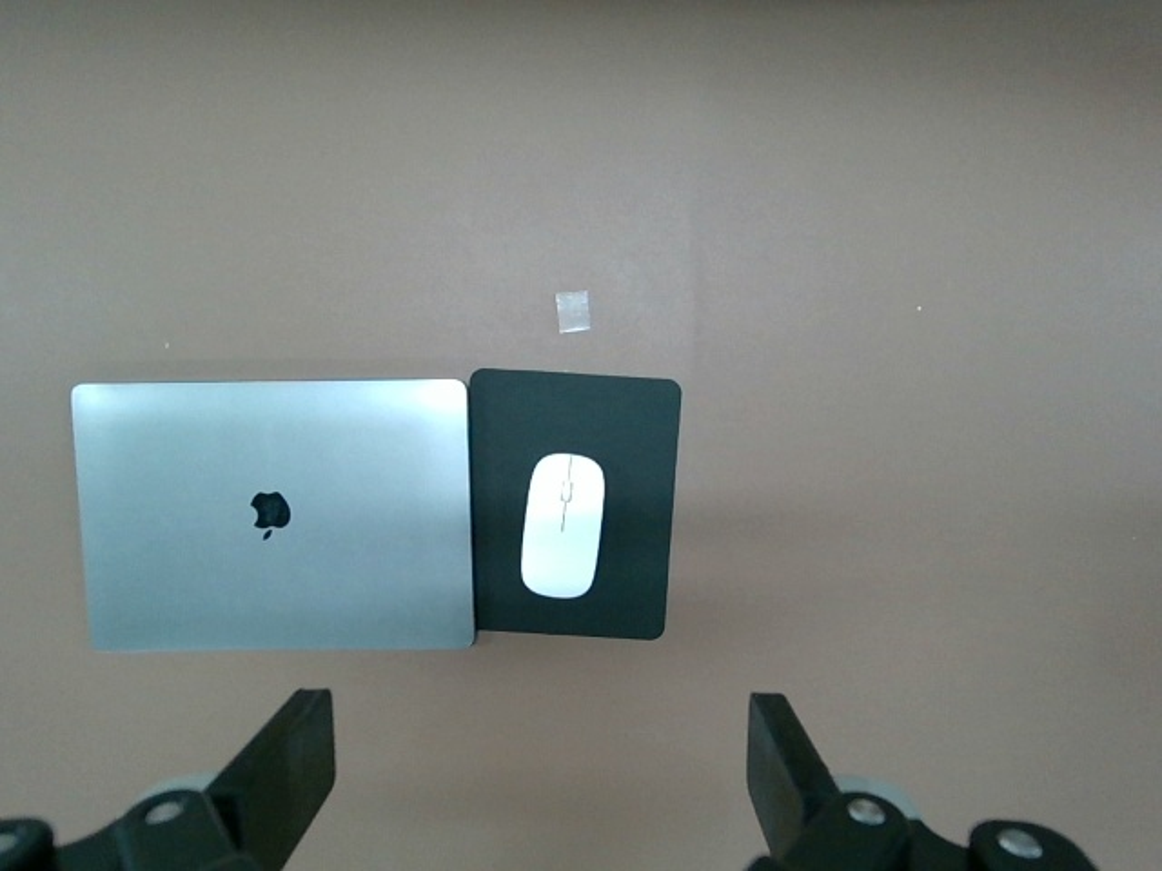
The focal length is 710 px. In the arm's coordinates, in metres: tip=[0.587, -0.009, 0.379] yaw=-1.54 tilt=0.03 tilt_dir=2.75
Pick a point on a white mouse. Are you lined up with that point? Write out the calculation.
White mouse: at (567, 489)
Spot straight below the gripper: (579, 467)
Gap right in the image ≈ -0.009 m
Gap up in the image ≈ -0.016 m
Image right, in the arm's axes = (cos(yaw), sin(yaw)) = (cos(-1.54), sin(-1.54)) = (0.031, -1.000)
Image up, in the arm's axes = (-sin(yaw), cos(yaw)) = (1.000, 0.031)
Move = gap right * image right + gap up * image up = -0.009 * (0.031, -1.000) + (-0.016) * (1.000, 0.031) = (-0.016, 0.009) m
Target = tip + move = (0.587, -0.009) + (-0.016, 0.009) = (0.571, 0.000) m
Length of the move = sqrt((-0.016)^2 + 0.009^2) = 0.018 m
Lined up (within 0.02 m)? 0.018 < 0.02, so yes
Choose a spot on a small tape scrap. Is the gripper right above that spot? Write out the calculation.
Small tape scrap: at (571, 303)
Spot straight below the gripper: (579, 467)
Gap right in the image ≈ -0.004 m
Gap up in the image ≈ 0.123 m
Image right, in the arm's axes = (cos(yaw), sin(yaw)) = (cos(-1.54), sin(-1.54)) = (0.031, -1.000)
Image up, in the arm's axes = (-sin(yaw), cos(yaw)) = (1.000, 0.031)
Move = gap right * image right + gap up * image up = -0.004 * (0.031, -1.000) + 0.123 * (1.000, 0.031) = (0.123, 0.008) m
Target = tip + move = (0.587, -0.009) + (0.123, 0.008) = (0.710, -0.001) m
Length of the move = sqrt(0.123^2 + 0.008^2) = 0.123 m
Lined up (within 0.02 m)? 0.123 >= 0.02, so no
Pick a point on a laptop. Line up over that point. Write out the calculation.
Laptop: at (260, 516)
Spot straight below the gripper: (579, 467)
Gap right in the image ≈ -0.244 m
Gap up in the image ≈ -0.030 m
Image right, in the arm's axes = (cos(yaw), sin(yaw)) = (cos(-1.54), sin(-1.54)) = (0.031, -1.000)
Image up, in the arm's axes = (-sin(yaw), cos(yaw)) = (1.000, 0.031)
Move = gap right * image right + gap up * image up = -0.244 * (0.031, -1.000) + (-0.030) * (1.000, 0.031) = (-0.038, 0.243) m
Target = tip + move = (0.587, -0.009) + (-0.038, 0.243) = (0.549, 0.234) m
Length of the move = sqrt((-0.038)^2 + 0.243^2) = 0.246 m
Lined up before the move (within 0.02 m)? 0.246 >= 0.02, so no
